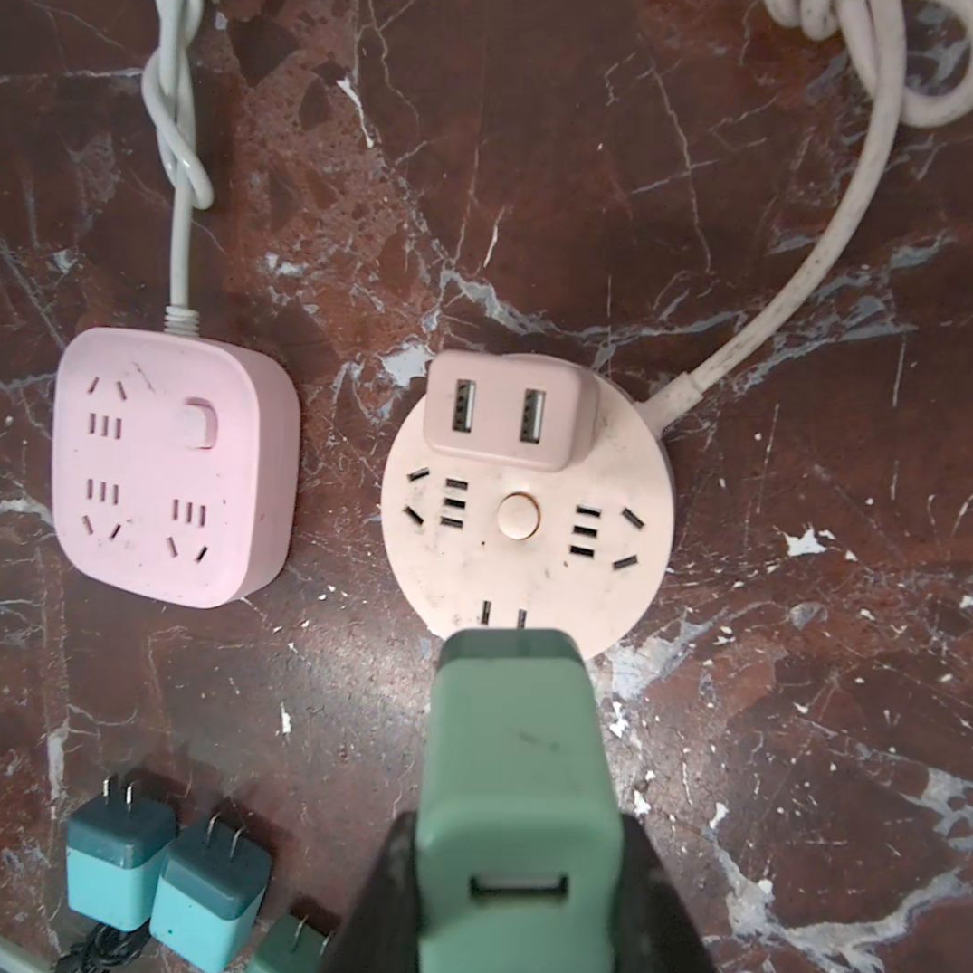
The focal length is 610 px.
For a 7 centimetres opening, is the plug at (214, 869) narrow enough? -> Yes.
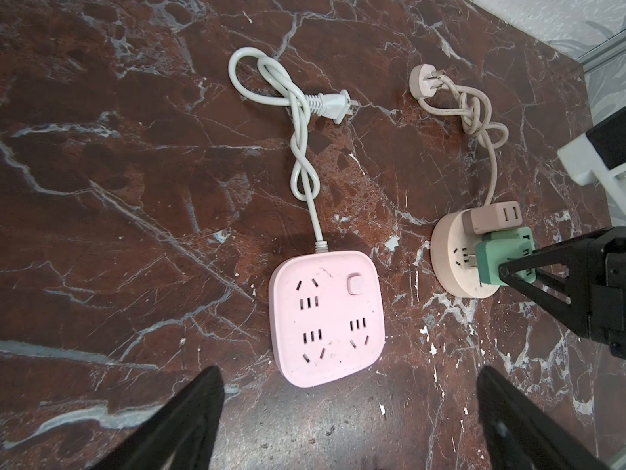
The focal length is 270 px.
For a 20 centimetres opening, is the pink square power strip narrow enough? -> Yes.
